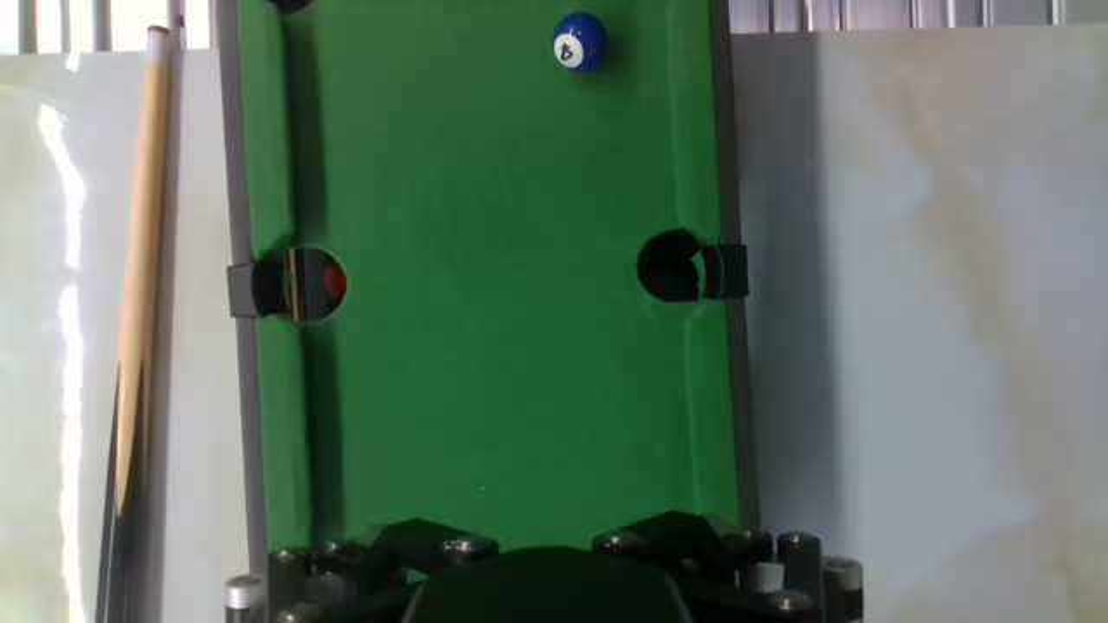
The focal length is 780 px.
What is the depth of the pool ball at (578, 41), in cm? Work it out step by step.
Physical size ≈ 2.4 cm
Edges: (554, 41), (606, 41)
Size in the image = 606 - 554 = 52 px
Depth = focal length · physical size / size in the image = 780 · 2.4 / 52 = 36.0 cm
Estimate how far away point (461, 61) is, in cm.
36.8
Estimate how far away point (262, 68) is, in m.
0.352
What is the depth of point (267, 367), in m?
0.350
